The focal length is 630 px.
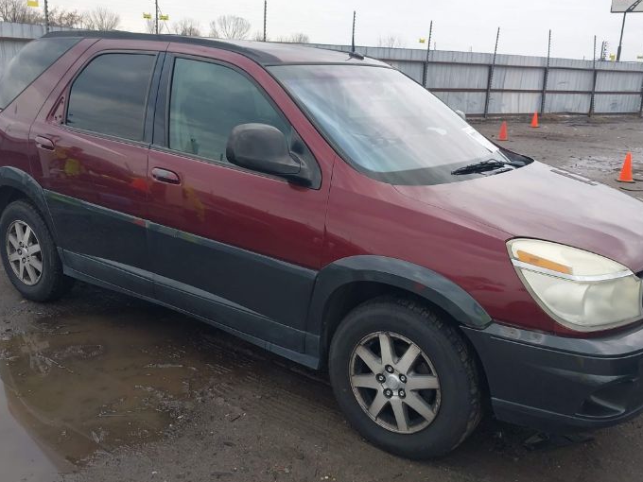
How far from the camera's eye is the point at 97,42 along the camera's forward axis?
420cm

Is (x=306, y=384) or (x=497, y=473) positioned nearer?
(x=497, y=473)

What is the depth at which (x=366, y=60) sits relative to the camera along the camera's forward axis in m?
4.14

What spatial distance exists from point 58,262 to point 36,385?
1121 mm

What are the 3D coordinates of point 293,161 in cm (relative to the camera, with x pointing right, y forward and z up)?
(-13, 302, 39)

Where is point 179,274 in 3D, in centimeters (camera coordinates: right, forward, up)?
(-82, 361, -19)

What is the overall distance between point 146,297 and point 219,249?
31.8 inches

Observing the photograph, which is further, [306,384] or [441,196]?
[306,384]

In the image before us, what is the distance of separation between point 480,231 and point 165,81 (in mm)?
2108

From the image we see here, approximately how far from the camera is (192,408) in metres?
3.35

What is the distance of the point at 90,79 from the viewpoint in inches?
162

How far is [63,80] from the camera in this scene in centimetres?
425

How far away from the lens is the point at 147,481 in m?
2.78

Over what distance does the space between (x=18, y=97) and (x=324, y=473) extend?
3.44 meters

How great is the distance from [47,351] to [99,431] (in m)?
1.07

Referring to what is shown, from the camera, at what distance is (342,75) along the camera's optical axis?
12.1ft

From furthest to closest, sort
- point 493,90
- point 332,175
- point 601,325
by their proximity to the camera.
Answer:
point 493,90 > point 332,175 > point 601,325

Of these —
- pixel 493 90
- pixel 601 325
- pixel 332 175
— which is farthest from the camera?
pixel 493 90

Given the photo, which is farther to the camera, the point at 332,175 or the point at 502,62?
the point at 502,62

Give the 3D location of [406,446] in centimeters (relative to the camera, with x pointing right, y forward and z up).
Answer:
(39, 290, -95)

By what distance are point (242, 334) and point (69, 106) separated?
2002 mm

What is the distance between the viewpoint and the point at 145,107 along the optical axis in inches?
147

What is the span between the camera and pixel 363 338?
292 centimetres
